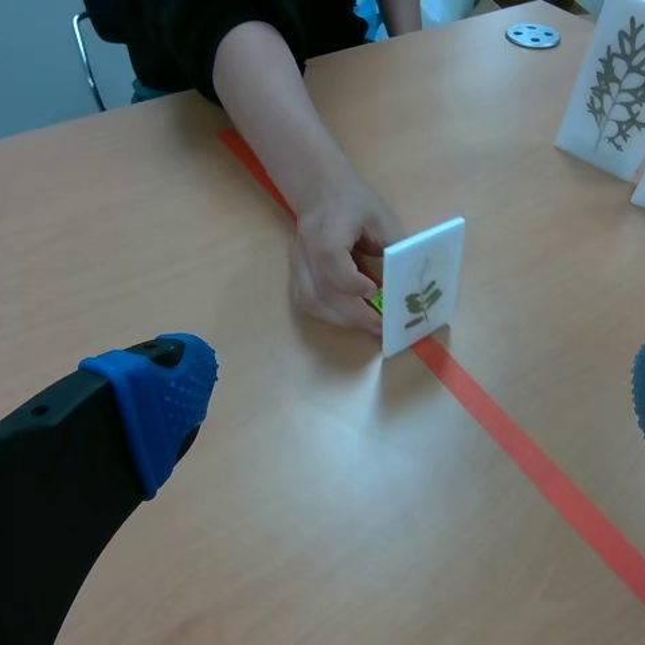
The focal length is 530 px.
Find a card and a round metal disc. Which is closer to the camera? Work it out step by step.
Card: at (422, 286), depth ≈ 34.2 cm
Round metal disc: at (532, 36), depth ≈ 73.1 cm
Depths: 34.2 < 73.1
Closer to the camera: card
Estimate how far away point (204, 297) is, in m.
0.40
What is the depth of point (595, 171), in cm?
53.6
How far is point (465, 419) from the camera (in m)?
0.35
